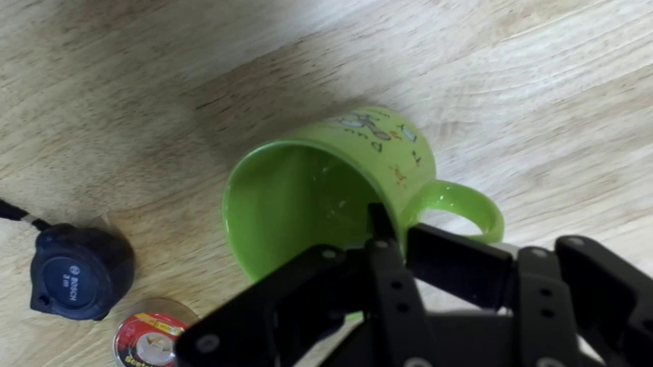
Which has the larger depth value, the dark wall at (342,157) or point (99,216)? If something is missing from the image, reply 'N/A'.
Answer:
N/A
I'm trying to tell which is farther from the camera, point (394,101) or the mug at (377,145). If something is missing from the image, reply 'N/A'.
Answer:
Point (394,101)
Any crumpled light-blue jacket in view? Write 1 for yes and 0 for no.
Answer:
0
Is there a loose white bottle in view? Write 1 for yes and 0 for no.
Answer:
0
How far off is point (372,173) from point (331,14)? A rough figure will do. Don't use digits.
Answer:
One hundred thirty-five millimetres
